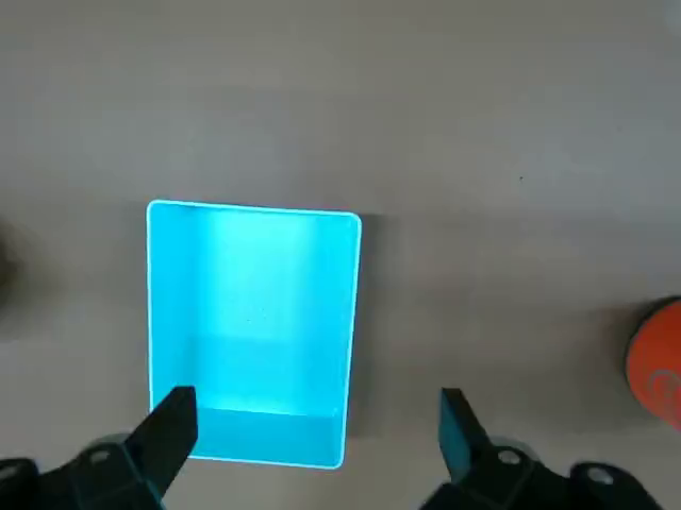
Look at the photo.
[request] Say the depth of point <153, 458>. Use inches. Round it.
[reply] 4 in
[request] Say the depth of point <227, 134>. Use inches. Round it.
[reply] 21 in
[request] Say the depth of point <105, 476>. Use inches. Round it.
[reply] 3 in
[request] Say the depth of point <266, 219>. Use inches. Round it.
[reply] 22 in
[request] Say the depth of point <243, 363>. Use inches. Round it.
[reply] 23 in
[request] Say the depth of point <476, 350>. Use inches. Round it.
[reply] 23 in
